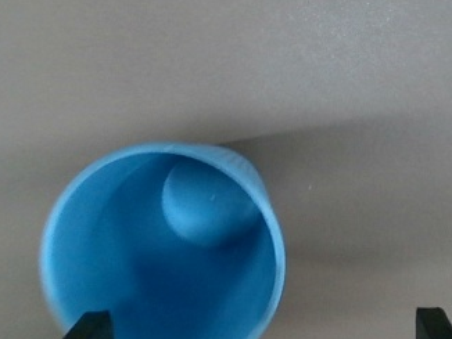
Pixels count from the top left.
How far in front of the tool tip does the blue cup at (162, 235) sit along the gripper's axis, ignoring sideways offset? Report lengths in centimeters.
11.2 cm
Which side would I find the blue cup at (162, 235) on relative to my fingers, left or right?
left
